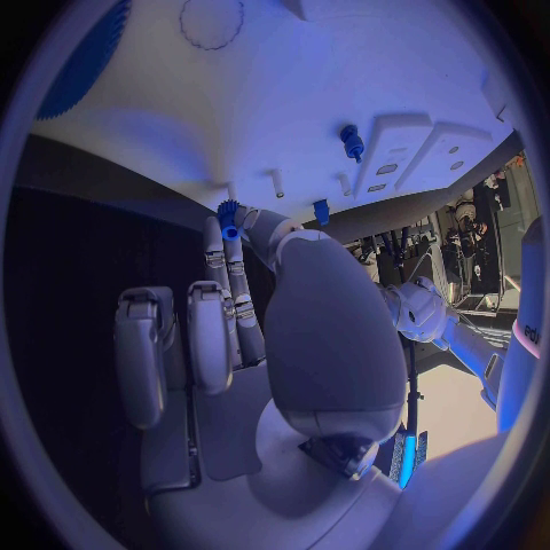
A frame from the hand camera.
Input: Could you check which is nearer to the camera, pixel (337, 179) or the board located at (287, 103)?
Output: The board located at (287, 103).
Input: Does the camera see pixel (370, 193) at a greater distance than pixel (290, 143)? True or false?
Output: True.
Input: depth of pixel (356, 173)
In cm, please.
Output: 13.8 centimeters.
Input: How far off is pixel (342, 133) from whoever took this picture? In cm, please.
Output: 8.8 centimeters.
